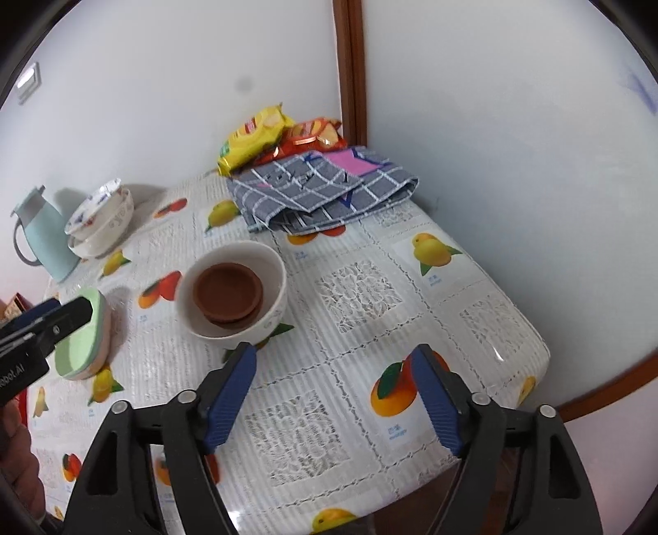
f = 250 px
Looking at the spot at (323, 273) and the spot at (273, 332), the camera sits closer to the spot at (273, 332).
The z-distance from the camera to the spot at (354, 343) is 251mm.
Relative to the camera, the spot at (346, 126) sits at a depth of 612mm.
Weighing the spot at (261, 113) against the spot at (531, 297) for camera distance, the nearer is the spot at (531, 297).
